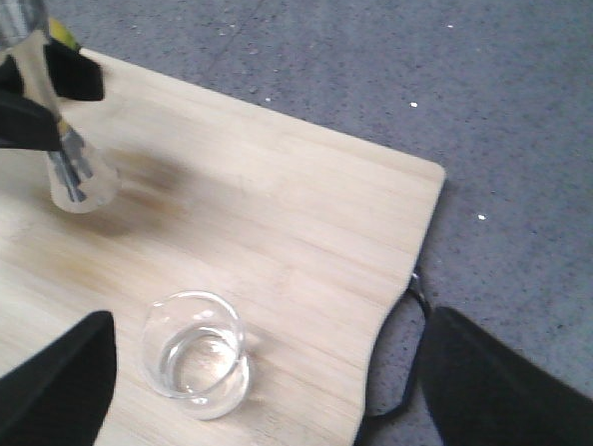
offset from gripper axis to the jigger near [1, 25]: left by 11.5 centimetres / up by 7.1 centimetres
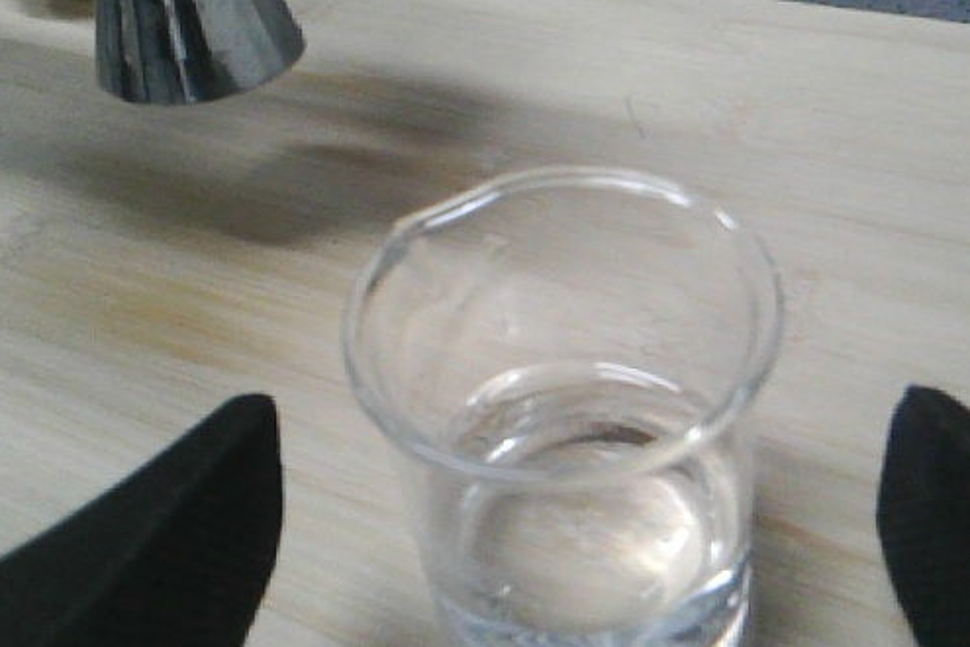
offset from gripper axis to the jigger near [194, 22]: left by 7.9 centimetres / up by 3.6 centimetres
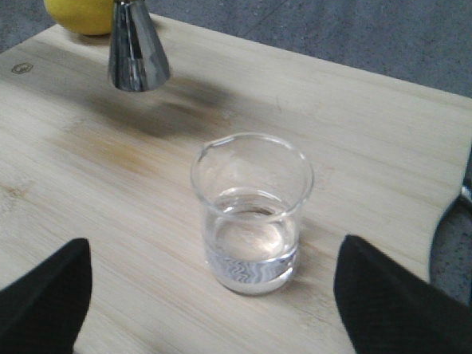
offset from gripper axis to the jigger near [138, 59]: left by 4.8 centimetres / up by 4.4 centimetres
